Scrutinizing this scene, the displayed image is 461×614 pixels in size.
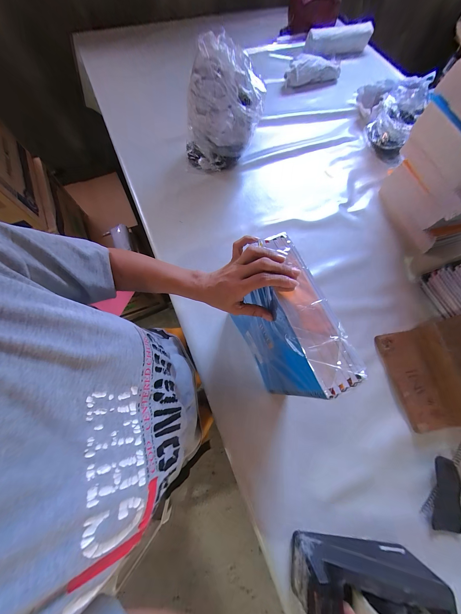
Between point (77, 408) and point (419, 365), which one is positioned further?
point (419, 365)

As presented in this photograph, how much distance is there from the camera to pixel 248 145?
24.40 inches

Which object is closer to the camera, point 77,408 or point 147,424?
point 77,408

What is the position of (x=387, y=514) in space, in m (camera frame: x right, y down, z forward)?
(0.288, 0.383, 0.383)

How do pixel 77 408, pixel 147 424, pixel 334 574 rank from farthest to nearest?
pixel 334 574 > pixel 147 424 > pixel 77 408

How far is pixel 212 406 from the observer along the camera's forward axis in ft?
1.516

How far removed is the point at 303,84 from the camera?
0.778 meters

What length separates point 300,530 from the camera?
366 millimetres

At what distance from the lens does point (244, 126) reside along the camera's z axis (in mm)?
551

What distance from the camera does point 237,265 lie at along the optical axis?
28.8cm

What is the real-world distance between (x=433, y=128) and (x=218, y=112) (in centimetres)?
52.9

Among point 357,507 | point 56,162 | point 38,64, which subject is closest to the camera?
point 357,507

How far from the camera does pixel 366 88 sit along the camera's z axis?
0.763 meters

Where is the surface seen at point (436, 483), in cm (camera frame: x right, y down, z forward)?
(39.3, 33.9, 40.0)

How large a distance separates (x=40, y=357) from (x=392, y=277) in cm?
71.3

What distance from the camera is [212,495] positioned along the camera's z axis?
99.2cm

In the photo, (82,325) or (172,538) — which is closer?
(82,325)

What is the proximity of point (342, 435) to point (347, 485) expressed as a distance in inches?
3.28

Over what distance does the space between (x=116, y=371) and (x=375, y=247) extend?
680mm

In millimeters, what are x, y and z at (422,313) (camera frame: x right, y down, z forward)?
(473, 17, 522)

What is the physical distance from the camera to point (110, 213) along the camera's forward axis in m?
1.078

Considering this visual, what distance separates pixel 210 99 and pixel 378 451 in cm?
83.8

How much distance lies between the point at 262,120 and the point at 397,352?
83.6 cm
